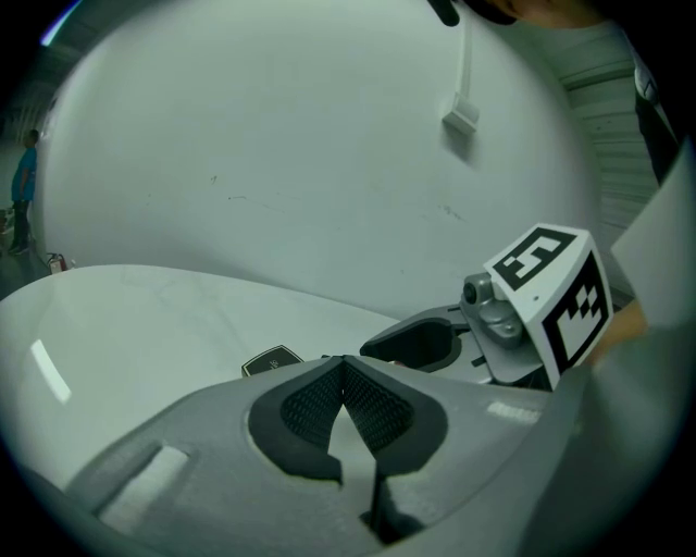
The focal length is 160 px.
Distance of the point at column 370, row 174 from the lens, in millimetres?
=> 334 mm
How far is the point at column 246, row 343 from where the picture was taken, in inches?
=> 8.1 in
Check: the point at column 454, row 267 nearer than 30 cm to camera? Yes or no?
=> no
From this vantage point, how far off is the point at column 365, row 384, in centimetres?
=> 7.9 cm
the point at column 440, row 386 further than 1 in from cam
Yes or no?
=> yes
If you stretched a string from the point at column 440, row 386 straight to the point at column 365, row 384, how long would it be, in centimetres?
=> 3.8 cm
